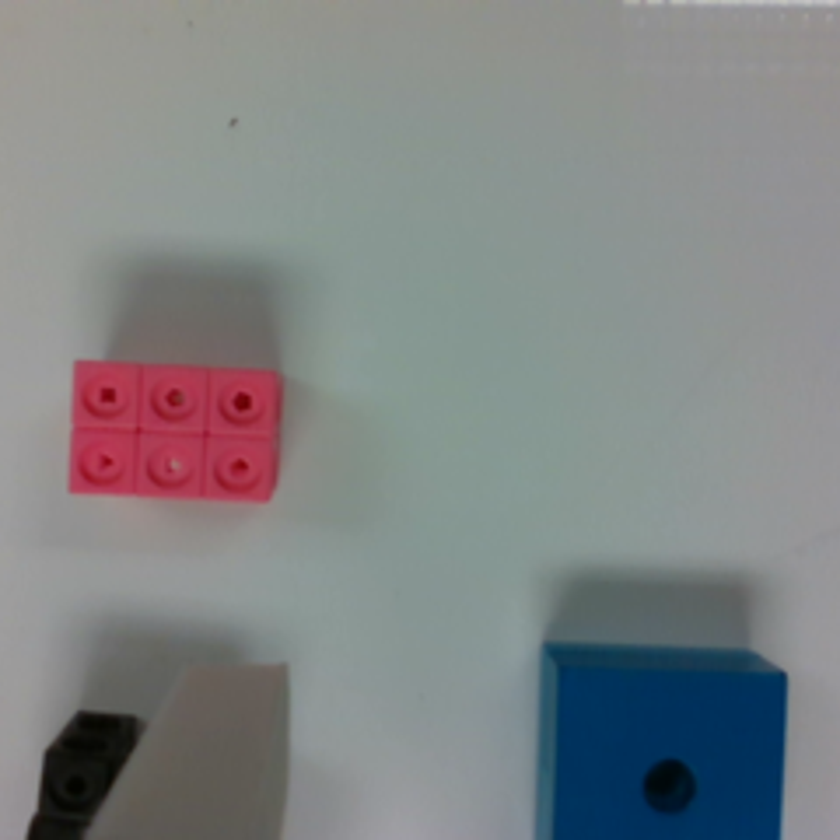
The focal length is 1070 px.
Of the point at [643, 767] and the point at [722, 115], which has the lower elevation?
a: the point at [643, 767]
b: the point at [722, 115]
b
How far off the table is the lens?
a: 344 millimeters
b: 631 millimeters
a
